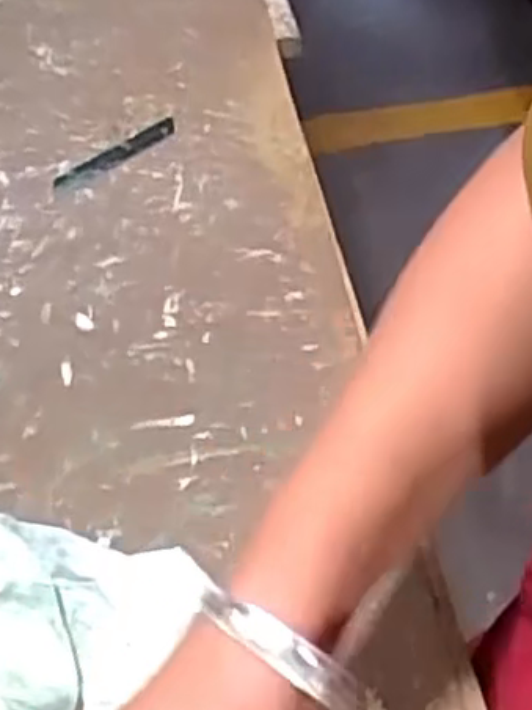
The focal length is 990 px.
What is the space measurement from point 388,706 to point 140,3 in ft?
1.875

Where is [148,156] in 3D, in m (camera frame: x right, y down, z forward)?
(-0.080, -0.135, 0.663)

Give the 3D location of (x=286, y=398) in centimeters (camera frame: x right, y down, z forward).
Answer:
(1.0, 2.3, 52.8)

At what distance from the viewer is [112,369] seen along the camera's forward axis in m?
0.547

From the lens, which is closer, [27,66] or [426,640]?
[426,640]

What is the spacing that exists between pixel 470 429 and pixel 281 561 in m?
0.080

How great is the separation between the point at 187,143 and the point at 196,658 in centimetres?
43.0

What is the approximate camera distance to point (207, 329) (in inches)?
22.11

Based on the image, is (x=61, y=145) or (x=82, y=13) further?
(x=82, y=13)

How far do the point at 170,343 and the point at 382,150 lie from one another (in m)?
1.417

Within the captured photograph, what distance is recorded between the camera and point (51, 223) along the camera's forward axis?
62.7 centimetres

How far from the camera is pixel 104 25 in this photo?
0.754 metres

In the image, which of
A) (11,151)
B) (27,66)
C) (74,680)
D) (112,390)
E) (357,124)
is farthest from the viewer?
(357,124)

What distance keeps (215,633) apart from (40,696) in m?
0.124

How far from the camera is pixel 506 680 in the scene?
412mm

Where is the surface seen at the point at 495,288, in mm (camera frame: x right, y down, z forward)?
(82, -24, 357)

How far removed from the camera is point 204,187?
63.5cm

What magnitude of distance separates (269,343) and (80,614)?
0.191 meters

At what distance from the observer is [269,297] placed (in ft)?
1.884

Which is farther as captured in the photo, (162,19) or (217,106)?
(162,19)

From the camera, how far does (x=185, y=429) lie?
1.695 ft

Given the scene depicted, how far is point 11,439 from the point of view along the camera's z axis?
0.518m

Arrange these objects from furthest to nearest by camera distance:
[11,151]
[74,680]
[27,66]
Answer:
[27,66], [11,151], [74,680]
